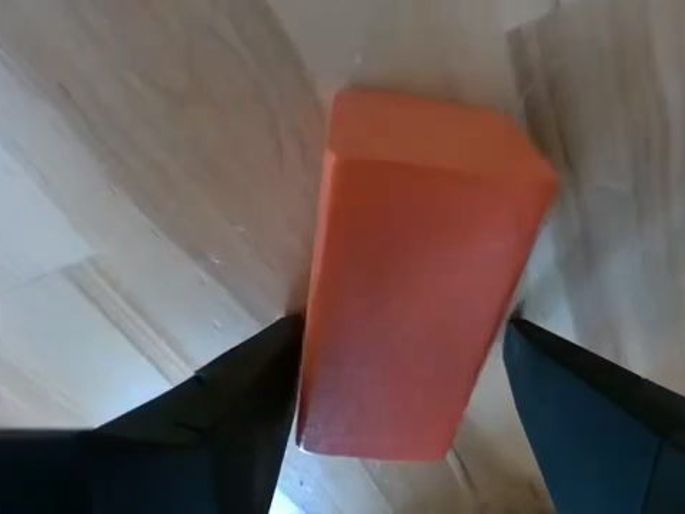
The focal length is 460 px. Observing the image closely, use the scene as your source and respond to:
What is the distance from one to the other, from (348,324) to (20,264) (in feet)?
0.246

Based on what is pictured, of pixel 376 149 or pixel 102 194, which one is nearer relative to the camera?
pixel 376 149

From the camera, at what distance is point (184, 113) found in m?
0.082

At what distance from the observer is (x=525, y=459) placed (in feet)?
0.455

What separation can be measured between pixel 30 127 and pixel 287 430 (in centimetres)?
7.3

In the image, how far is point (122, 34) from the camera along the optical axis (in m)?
0.075

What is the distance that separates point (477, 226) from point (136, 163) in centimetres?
6.3

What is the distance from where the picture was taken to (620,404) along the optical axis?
0.209 ft

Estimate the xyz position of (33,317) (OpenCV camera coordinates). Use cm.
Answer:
(-7.2, 1.4, 11.1)

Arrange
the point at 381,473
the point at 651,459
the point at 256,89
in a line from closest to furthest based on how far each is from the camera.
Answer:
the point at 651,459, the point at 256,89, the point at 381,473

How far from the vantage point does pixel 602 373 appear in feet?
0.242

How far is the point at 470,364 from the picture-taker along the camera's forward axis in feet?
0.269

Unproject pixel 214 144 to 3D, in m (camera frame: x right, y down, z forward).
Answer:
(-0.023, -0.020, 0.085)

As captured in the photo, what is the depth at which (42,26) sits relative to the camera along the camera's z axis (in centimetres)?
7.5

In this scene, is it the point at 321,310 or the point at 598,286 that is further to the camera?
the point at 598,286

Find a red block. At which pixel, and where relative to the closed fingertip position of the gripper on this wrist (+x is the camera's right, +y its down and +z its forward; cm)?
[417, 271], offset (-0.5, -1.8, -3.8)

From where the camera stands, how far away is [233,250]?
9.8 cm

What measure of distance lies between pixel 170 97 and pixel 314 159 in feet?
0.087
